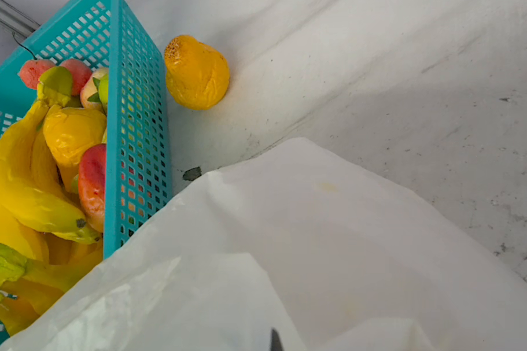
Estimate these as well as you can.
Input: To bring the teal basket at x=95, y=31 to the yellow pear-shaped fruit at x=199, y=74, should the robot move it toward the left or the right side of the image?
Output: Right
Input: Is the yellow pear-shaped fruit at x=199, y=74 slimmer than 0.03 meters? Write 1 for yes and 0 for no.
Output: 0
